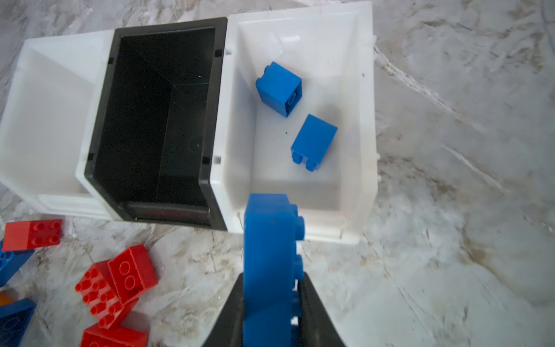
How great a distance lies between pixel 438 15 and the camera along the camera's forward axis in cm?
22.0

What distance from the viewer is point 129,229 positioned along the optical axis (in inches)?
9.65

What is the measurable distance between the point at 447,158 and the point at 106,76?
0.345 meters

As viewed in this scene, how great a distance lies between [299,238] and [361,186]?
76 millimetres

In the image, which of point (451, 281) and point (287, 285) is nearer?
point (287, 285)

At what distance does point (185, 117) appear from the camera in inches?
9.91

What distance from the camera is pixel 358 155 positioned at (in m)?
0.143

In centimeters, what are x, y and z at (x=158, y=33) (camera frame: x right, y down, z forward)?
(-10.9, -12.3, 18.4)

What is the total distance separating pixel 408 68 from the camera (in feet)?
0.709

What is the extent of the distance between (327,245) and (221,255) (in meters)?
0.117

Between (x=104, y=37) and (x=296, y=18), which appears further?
(x=104, y=37)

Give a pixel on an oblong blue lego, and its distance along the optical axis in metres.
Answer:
(270, 240), 0.072 metres

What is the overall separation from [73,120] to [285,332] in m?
0.345

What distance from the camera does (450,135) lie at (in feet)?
0.651

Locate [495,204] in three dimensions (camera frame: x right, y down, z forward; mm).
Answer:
(209, 29, 182)

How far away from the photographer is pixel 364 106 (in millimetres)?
140

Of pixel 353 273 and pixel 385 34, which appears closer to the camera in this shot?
pixel 353 273

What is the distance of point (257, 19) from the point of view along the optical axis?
16.6cm
